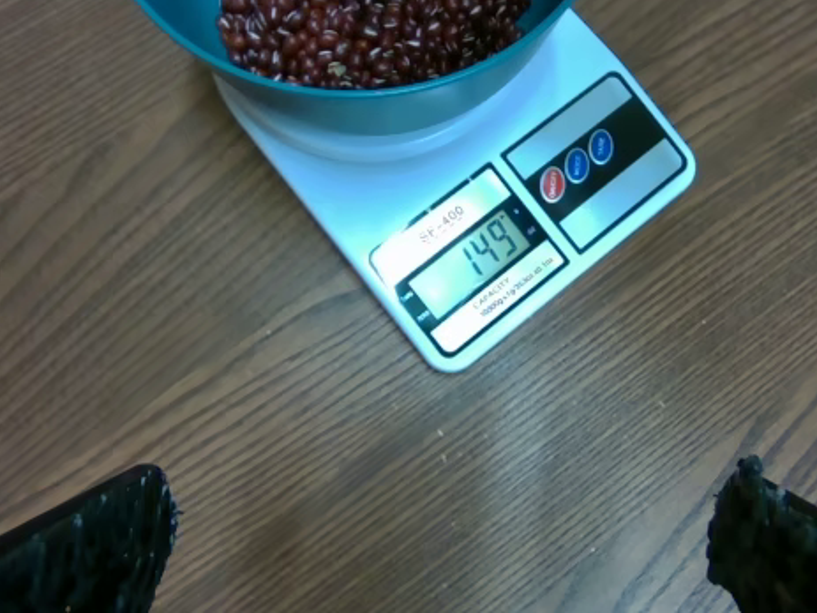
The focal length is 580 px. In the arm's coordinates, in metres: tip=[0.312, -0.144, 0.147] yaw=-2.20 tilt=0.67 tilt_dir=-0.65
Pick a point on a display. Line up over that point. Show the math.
Display: pixel (484, 251)
Going straight down, the gripper lands at: (446, 453)
Error right in the picture: about 0.015 m
Error up in the picture: about 0.084 m
Picture right, in the arm's axes = (cos(yaw), sin(yaw)) = (cos(-2.20), sin(-2.20)) = (-0.589, -0.808)
Picture up, in the arm's axes = (-sin(yaw), cos(yaw)) = (0.808, -0.589)
Move = error right * picture right + error up * picture up = 0.015 * (-0.589, -0.808) + 0.084 * (0.808, -0.589) = (0.059, -0.062) m
Goal = tip + move = (0.312, -0.144) + (0.059, -0.062) = (0.371, -0.206) m
Distance to move = sqrt(0.059^2 + (-0.062)^2) = 0.086 m
Lined up to begin with (within 0.02 m)? 0.086 >= 0.02, so no
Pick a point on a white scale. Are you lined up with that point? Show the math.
White scale: pixel (473, 209)
Going straight down, the gripper lands at: (446, 453)
Error right in the picture: about 0.011 m
Error up in the picture: about 0.102 m
Picture right, in the arm's axes = (cos(yaw), sin(yaw)) = (cos(-2.20), sin(-2.20)) = (-0.589, -0.808)
Picture up, in the arm's axes = (-sin(yaw), cos(yaw)) = (0.808, -0.589)
Move = error right * picture right + error up * picture up = 0.011 * (-0.589, -0.808) + 0.102 * (0.808, -0.589) = (0.076, -0.069) m
Goal = tip + move = (0.312, -0.144) + (0.076, -0.069) = (0.388, -0.213) m
Distance to move = sqrt(0.076^2 + (-0.069)^2) = 0.103 m
Lined up (within 0.02 m)? 0.103 >= 0.02, so no
